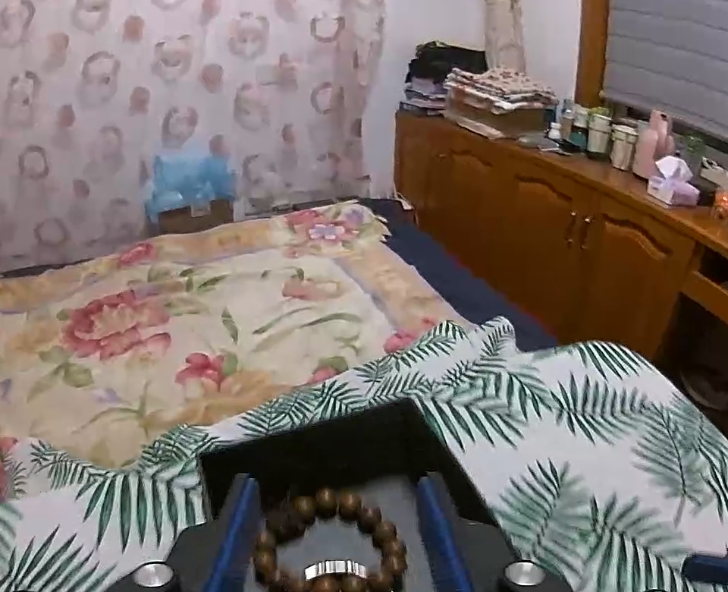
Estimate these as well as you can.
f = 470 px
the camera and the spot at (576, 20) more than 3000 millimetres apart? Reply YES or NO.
NO
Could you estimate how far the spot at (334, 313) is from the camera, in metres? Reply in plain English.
The camera sees the spot at (334, 313) at a depth of 0.983 metres.
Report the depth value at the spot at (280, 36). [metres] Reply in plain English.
Measured from the camera, the spot at (280, 36) is 1.747 metres away.
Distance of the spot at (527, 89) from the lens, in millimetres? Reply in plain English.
The range from the camera to the spot at (527, 89) is 1576 millimetres.
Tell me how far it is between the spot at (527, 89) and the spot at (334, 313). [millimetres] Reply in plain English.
A string stretched from the spot at (527, 89) to the spot at (334, 313) would measure 1230 millimetres.
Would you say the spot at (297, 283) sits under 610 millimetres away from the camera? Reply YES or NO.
NO
